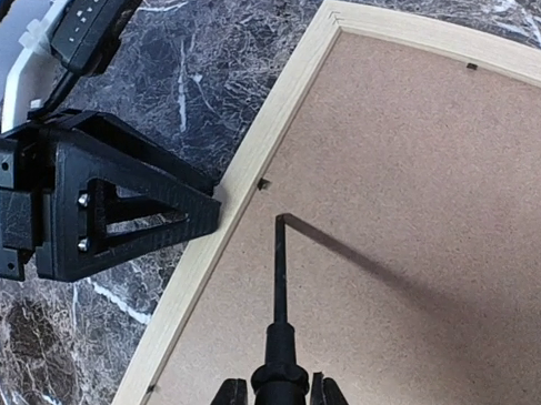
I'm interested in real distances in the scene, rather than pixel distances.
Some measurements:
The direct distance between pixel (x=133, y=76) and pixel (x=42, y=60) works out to 153 millimeters.
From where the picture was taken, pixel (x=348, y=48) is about 187 millimeters away.
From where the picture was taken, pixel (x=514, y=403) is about 113 millimeters away.
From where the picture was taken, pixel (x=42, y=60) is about 144 millimeters away.
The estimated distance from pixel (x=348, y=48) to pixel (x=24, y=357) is 344 millimeters.
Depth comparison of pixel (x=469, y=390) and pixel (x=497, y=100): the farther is pixel (x=497, y=100).
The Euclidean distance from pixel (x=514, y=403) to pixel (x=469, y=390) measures 21 millimeters.
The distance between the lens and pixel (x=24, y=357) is 266 millimeters.
